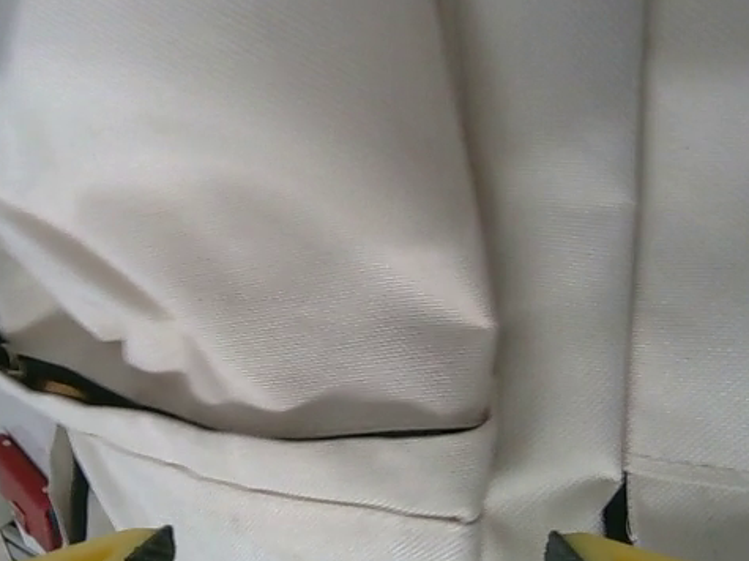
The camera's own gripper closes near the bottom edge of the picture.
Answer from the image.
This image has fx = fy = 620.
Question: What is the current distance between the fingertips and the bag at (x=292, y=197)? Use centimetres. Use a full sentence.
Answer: Right now, the bag at (x=292, y=197) is 6.9 cm from the gripper tips.

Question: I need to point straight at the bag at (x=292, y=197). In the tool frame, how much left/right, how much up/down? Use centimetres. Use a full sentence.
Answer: The alignment correction needed for the bag at (x=292, y=197) in the gripper's frame is 1.4 cm left and 4.2 cm up.

